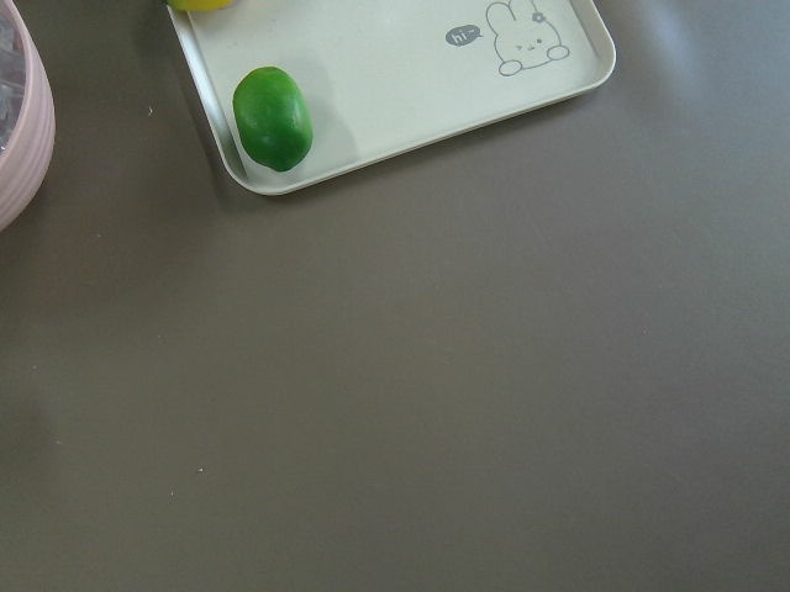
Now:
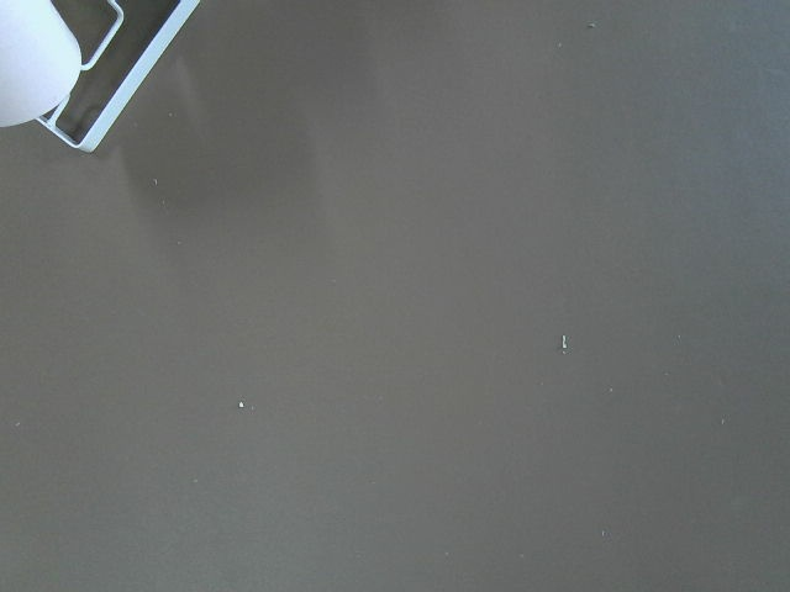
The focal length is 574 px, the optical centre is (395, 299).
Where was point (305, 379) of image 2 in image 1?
out of view
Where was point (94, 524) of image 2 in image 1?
out of view
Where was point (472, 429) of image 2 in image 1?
out of view
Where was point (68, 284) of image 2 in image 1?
out of view
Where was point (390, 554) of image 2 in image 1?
out of view
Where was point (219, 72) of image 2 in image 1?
out of view
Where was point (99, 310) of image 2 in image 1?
out of view
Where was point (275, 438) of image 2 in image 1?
out of view
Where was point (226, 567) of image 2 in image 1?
out of view
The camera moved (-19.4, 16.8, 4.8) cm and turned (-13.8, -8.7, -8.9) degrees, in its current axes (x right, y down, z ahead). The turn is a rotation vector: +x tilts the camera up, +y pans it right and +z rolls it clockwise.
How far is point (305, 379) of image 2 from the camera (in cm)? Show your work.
Match in image 1: out of view, so can't triangulate
Estimated depth ≈ 36.8 cm
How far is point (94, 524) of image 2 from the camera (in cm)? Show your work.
Match in image 1: out of view, so can't triangulate
Estimated depth ≈ 38.3 cm
